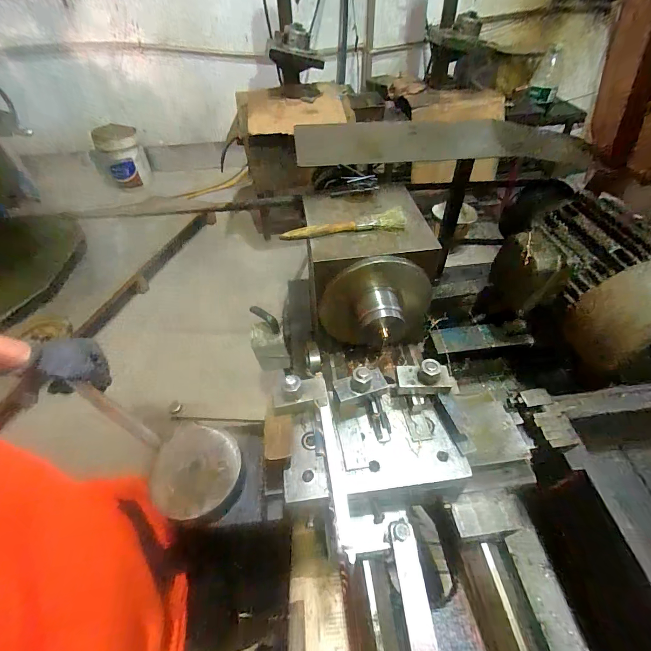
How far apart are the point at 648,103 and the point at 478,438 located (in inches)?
24.37

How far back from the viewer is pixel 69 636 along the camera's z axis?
0.782 feet

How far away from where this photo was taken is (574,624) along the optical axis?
1.358 feet

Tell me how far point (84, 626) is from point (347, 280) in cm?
37.5

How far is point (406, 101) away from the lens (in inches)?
70.86

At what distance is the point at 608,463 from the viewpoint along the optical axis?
482 millimetres

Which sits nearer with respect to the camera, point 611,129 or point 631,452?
point 631,452

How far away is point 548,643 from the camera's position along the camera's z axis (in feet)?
1.312

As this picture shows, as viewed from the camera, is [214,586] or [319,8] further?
[319,8]

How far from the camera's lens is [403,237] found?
0.419 meters

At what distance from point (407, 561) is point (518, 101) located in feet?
8.545

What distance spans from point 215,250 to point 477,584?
2114mm

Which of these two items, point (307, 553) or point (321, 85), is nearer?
point (307, 553)

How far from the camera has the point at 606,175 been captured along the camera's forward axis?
0.627 m

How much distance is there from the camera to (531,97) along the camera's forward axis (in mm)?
2200

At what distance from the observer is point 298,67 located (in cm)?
176.1

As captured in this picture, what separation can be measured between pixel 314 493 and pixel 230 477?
9.7 cm

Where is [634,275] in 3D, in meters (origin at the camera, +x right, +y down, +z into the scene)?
(0.378, -0.062, 0.424)

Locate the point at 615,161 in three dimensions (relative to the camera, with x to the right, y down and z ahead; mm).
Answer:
(520, -295, 614)

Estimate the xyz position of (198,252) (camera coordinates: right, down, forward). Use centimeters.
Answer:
(-79.8, -45.8, 212.4)

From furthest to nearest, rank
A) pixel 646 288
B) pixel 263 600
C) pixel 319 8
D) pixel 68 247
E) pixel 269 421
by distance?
pixel 319 8
pixel 68 247
pixel 263 600
pixel 646 288
pixel 269 421

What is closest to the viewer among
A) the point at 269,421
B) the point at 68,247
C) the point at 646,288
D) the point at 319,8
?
the point at 269,421

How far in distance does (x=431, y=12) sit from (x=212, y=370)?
250.9 centimetres
